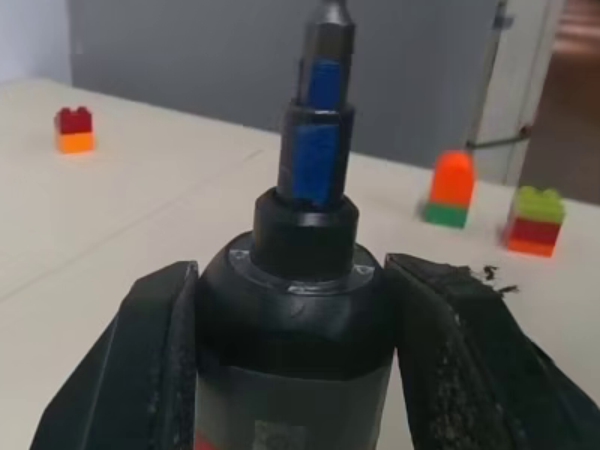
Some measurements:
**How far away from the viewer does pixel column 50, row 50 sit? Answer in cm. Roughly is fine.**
88 centimeters

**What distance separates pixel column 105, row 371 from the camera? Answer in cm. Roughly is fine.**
7 centimeters

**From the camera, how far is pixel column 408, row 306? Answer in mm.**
92 millimeters

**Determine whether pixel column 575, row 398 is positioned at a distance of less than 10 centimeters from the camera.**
yes

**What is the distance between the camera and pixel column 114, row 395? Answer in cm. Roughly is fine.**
6 centimeters

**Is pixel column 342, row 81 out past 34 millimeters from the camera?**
yes

